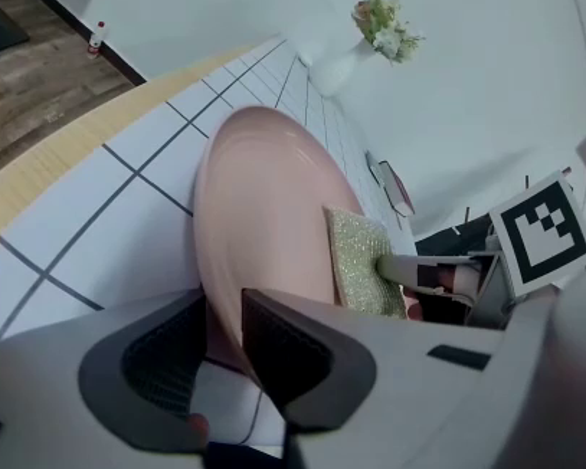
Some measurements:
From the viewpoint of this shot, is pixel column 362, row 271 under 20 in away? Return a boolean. True
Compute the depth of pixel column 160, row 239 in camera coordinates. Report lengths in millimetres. Approx. 98 mm.
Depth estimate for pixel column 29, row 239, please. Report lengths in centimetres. Approx. 5 cm.
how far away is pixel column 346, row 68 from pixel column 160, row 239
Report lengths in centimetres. Approx. 66 cm.
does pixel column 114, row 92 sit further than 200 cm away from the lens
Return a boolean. False
